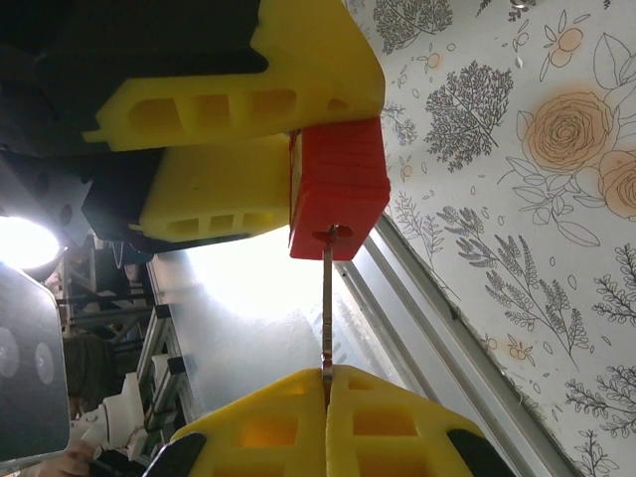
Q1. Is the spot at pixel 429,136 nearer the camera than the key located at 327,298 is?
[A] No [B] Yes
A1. A

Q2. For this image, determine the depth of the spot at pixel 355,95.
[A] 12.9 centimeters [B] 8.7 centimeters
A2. B

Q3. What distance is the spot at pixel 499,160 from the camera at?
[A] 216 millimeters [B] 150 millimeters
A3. A

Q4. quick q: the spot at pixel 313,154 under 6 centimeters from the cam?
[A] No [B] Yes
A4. A

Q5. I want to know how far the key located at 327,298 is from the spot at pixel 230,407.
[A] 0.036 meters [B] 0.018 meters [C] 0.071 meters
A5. A

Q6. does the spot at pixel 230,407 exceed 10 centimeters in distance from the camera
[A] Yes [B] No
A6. B

